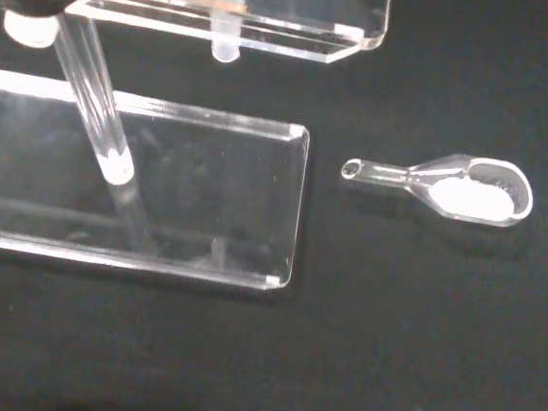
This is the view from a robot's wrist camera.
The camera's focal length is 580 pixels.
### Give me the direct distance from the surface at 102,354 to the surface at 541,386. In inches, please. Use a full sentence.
The real-world distance between the surface at 102,354 and the surface at 541,386 is approximately 8.7 inches.

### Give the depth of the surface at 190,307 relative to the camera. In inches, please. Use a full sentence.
In camera coordinates, the surface at 190,307 has a depth of 11.7 inches.

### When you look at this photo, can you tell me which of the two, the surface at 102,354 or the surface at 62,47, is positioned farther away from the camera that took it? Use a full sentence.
In this photo, of the surface at 102,354 and the surface at 62,47, the more distant one is the surface at 102,354.

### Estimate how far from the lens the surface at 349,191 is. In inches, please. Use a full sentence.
Looking through the camera, the surface at 349,191 is about 13.1 inches away.

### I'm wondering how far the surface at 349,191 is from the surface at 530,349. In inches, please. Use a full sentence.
The estimated distance from the surface at 349,191 to the surface at 530,349 is 5.0 inches.

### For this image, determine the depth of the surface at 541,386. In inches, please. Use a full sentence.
In this image, the depth of the surface at 541,386 is roughly 11.8 inches.

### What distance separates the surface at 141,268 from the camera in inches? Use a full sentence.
The z-distance from the camera to the surface at 141,268 is 11.9 inches.

